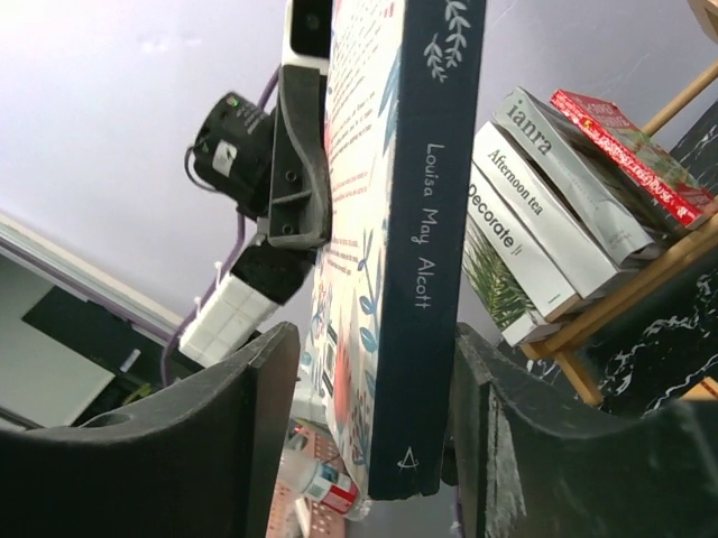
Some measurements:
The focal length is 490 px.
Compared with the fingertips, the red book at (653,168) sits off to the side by 10.2 inches right.
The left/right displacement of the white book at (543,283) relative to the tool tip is 6.4 inches right.
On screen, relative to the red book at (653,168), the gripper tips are lower.
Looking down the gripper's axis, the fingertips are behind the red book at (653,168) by 11.3 inches.
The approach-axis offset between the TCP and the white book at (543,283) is 8.9 inches.
